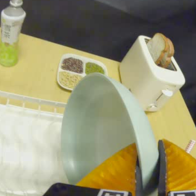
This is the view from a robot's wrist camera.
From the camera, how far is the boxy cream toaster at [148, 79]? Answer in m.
0.45 meters, roughly.
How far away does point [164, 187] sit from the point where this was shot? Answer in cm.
Its depth is about 8 centimeters.
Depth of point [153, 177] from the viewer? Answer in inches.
The depth is 4 inches.
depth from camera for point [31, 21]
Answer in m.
Depth: 0.59 meters.
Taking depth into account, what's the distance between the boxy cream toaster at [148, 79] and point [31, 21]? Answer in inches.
About 20 inches apart.
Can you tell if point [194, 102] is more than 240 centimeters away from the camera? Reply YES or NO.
NO
